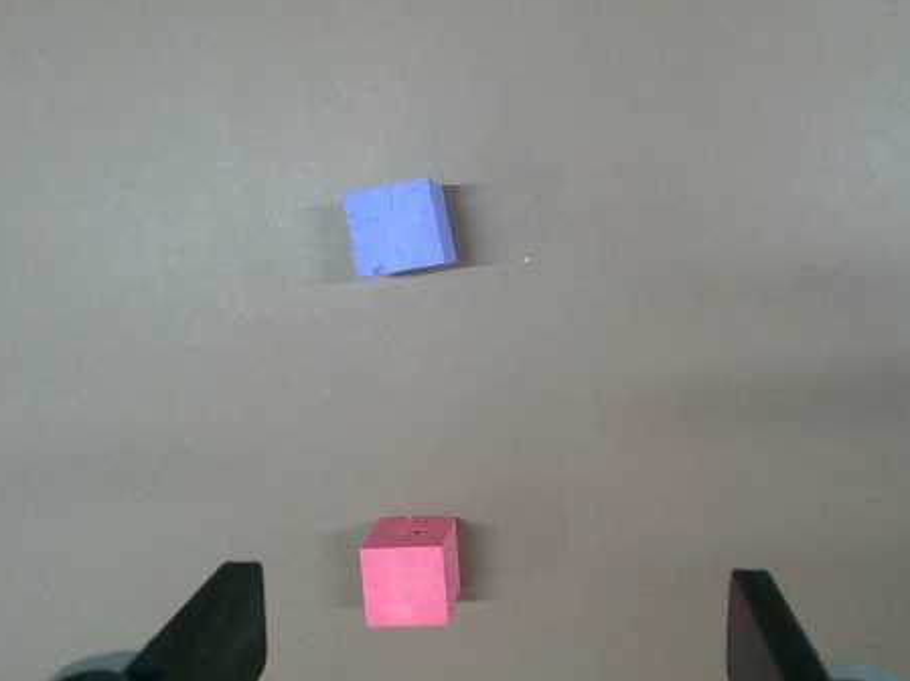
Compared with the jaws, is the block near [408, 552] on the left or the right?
Left.
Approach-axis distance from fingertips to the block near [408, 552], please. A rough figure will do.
About 38 centimetres.
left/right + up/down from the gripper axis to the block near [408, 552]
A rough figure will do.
Left: 9 centimetres and down: 14 centimetres.
